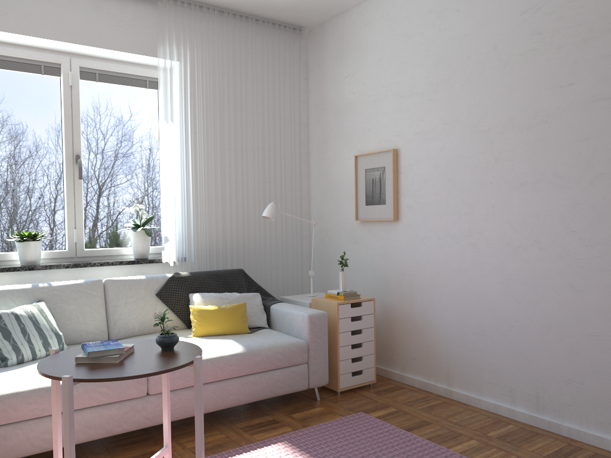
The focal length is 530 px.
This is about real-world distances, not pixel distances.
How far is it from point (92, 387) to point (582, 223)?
2.66 meters

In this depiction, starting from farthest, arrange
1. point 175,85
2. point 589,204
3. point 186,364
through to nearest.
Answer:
point 175,85 → point 589,204 → point 186,364

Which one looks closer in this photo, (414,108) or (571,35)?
(571,35)

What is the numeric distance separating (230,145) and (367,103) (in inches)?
44.9

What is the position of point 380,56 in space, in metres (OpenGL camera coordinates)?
(0.57, 1.38, -4.00)

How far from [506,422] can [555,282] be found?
88 centimetres

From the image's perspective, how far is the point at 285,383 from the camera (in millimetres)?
3314

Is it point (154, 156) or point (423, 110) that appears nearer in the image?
point (423, 110)

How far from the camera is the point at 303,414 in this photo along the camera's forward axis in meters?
3.28

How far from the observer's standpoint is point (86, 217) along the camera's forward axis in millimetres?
3944

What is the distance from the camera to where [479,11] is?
3277 mm

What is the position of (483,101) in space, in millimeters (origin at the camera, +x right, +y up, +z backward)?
(1099, 850, -3277)

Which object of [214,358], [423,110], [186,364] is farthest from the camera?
[423,110]

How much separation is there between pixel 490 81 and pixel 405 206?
103cm

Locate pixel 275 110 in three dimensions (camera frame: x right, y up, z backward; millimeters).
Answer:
(-252, 1089, -4512)

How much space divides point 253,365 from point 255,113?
2.17 meters

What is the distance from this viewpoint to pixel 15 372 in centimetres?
266

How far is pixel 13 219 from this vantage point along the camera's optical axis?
367 centimetres

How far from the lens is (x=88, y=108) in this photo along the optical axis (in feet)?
12.9

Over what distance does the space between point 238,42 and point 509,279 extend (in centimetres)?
276

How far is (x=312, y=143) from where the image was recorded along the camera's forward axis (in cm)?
474

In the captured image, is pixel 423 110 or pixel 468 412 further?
pixel 423 110

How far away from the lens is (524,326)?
10.1ft
